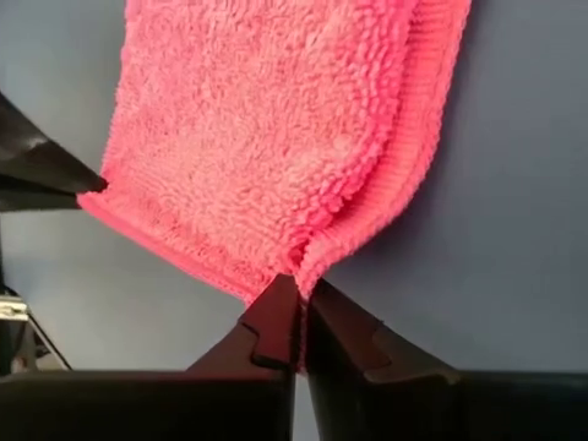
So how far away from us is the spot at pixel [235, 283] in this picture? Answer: 130 millimetres
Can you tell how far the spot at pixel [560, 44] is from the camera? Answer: 88 millimetres
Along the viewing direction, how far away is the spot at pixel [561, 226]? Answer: 91 millimetres
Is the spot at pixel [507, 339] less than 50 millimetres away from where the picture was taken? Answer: No
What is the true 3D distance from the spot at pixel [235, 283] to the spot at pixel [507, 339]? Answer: 77 millimetres
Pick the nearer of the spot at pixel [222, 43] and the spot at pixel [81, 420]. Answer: The spot at pixel [81, 420]
